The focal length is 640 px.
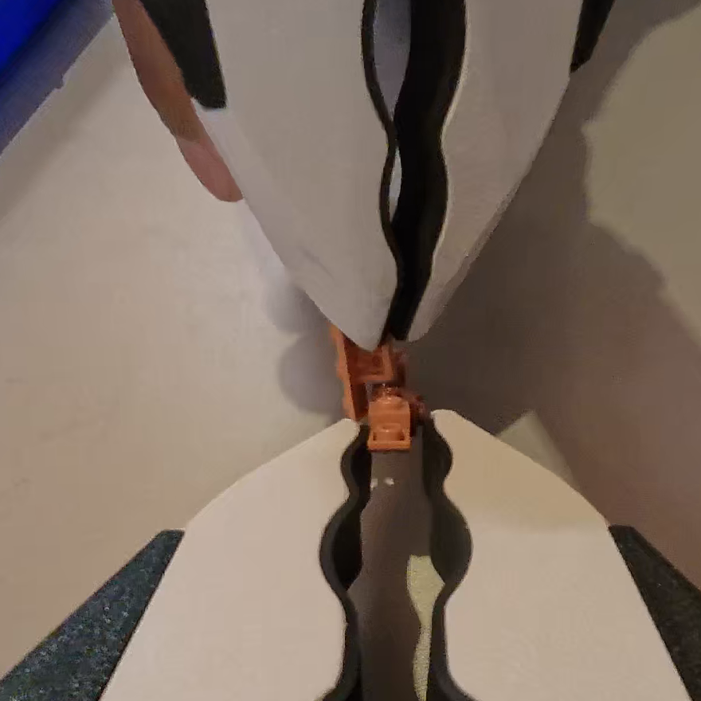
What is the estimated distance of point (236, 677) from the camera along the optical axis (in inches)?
2.67

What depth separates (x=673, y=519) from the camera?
144mm

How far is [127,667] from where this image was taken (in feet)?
0.229

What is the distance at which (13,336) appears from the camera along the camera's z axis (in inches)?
8.11

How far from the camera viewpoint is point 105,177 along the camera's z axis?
23.6cm

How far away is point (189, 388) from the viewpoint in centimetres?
18.6

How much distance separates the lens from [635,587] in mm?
77
